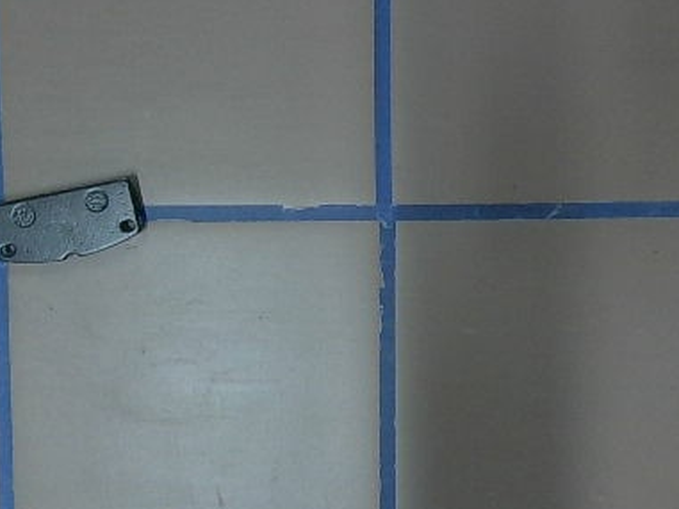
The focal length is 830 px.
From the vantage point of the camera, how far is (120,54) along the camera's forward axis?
0.51 m

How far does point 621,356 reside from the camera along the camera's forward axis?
51.0cm

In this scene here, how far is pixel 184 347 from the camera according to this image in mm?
520

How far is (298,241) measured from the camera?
0.51 meters

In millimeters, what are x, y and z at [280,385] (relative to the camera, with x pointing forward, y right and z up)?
(520, -37, -82)

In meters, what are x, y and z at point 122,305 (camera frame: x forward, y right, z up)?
(0.519, -0.135, -0.032)

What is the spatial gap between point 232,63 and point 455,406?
0.25 meters

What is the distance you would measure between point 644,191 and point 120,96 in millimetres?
326

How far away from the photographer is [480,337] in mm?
513

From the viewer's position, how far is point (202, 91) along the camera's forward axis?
506 mm

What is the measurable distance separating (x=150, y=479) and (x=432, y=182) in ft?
0.84

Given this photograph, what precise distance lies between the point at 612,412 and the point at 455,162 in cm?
18.4

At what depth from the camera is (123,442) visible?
526mm

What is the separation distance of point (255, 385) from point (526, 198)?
204mm

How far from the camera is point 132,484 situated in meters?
0.53

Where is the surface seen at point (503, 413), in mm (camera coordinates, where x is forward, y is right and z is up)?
(516, 102, -100)

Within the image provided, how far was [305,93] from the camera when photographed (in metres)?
0.50

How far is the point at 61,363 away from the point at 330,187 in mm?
202
